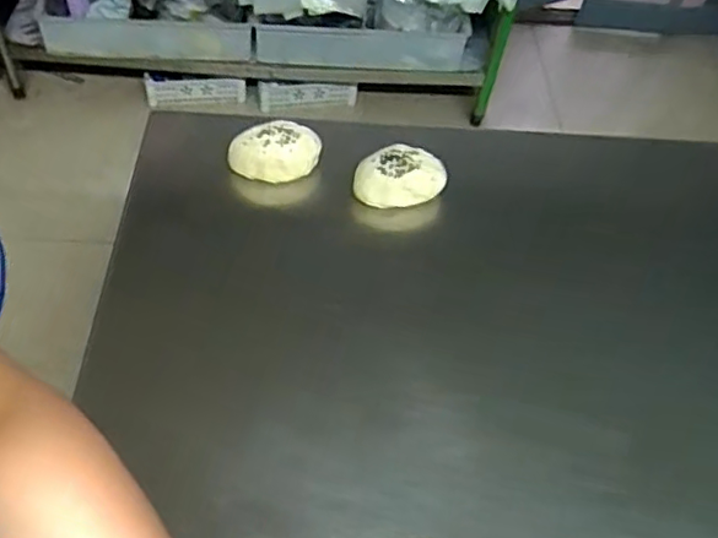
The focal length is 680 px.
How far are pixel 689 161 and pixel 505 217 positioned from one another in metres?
0.199

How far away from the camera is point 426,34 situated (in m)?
1.974

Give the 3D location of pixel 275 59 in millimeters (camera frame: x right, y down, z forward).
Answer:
(-241, -586, 1957)

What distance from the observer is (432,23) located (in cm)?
193.9

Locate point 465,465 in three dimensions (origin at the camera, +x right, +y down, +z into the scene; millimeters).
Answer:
(83, 155, 538)

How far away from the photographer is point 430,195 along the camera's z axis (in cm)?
69.0

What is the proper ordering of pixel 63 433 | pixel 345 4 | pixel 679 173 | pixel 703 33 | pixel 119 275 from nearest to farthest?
1. pixel 63 433
2. pixel 119 275
3. pixel 679 173
4. pixel 345 4
5. pixel 703 33

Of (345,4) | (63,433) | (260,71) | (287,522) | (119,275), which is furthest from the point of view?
(260,71)

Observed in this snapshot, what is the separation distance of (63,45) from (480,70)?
119.3 cm

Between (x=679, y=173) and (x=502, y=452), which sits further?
(x=679, y=173)

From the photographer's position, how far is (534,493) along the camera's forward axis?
0.529 meters

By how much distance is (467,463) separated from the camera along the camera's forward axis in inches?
21.21

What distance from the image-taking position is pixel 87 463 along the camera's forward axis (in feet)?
1.061

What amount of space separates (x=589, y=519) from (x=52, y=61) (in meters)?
1.979

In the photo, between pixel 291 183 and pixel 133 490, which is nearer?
pixel 133 490

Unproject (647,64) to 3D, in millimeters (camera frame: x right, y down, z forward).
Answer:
(980, -696, 2508)

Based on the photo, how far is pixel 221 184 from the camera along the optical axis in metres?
0.729

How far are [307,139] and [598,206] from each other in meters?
0.351

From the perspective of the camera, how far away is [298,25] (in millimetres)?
1872

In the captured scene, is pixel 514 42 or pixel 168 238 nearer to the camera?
pixel 168 238

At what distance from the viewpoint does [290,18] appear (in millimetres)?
1856

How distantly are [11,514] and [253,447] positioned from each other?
0.826ft

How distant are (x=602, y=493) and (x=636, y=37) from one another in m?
2.267
